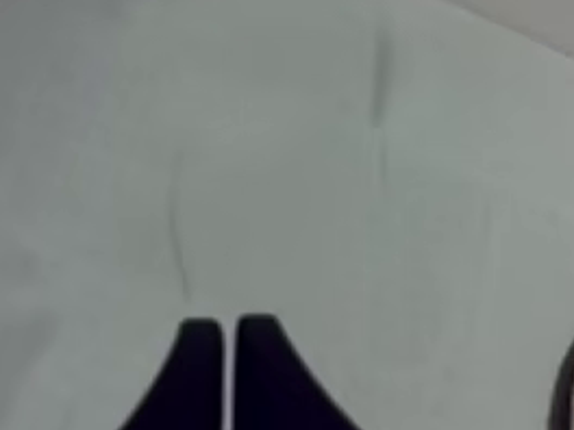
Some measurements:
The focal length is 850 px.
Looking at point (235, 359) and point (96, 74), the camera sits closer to point (235, 359).
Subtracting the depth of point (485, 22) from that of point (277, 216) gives -23.2 cm.
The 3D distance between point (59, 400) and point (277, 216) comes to 15.7 cm.
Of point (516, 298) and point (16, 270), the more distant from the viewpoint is point (516, 298).
